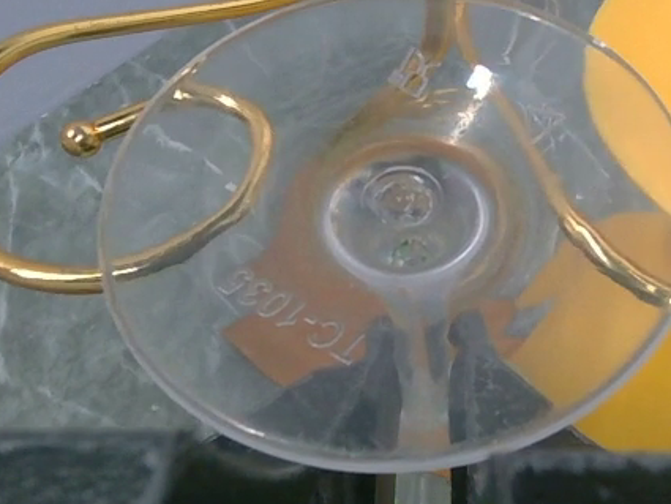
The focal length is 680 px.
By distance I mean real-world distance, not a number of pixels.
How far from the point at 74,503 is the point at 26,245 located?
514 millimetres

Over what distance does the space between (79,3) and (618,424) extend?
0.50 meters

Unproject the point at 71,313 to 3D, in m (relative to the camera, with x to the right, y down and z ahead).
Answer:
(-0.168, 0.040, 0.482)

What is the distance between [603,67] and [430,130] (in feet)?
0.09

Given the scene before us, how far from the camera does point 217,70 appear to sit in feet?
0.31

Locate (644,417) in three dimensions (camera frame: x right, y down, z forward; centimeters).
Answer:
(7.6, 4.1, 15.7)

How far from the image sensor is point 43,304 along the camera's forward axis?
48.6cm

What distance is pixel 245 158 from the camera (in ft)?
0.30

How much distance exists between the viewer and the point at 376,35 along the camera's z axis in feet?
0.31

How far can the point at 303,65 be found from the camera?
0.10 metres

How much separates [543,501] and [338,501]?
1.8 cm

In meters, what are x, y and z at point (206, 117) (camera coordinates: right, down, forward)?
(-0.016, -0.017, 0.092)

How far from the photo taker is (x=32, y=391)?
459 mm

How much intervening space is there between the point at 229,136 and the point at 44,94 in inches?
20.42

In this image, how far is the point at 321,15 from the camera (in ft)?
0.31

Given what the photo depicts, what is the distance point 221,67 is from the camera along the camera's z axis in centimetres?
9.5

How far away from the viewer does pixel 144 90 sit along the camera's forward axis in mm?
570
